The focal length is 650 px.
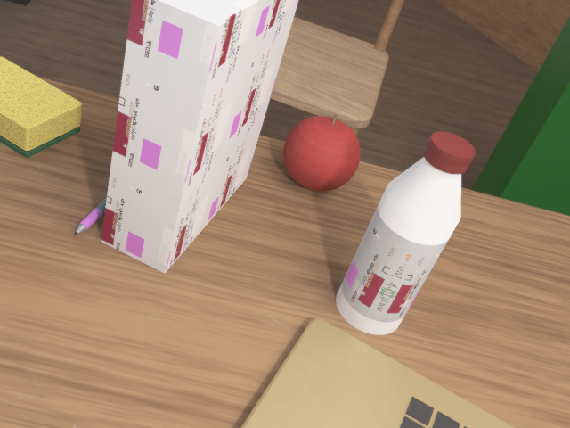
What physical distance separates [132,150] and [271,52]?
0.452ft

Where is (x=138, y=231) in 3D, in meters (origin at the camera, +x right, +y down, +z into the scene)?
(-0.109, 0.013, 0.474)

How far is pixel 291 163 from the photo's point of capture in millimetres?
599

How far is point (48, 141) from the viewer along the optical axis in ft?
1.851

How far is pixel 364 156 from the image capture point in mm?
2132

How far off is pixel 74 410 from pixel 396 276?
0.764ft

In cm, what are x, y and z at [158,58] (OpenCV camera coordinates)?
(-7.8, -9.5, 39.2)

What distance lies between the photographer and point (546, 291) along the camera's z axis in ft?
1.983

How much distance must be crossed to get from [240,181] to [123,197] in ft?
0.507

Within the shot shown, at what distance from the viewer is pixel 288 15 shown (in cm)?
49.7

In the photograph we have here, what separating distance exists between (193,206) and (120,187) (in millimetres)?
56

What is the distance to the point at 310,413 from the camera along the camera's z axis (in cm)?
41.3

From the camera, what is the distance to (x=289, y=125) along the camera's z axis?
2158 mm

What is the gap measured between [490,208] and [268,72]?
1.006ft

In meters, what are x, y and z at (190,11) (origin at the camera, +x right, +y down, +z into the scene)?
(-0.055, -0.117, 0.370)

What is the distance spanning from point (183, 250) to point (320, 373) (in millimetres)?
148

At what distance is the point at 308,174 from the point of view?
59.2 cm

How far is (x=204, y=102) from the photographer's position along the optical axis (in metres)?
0.400
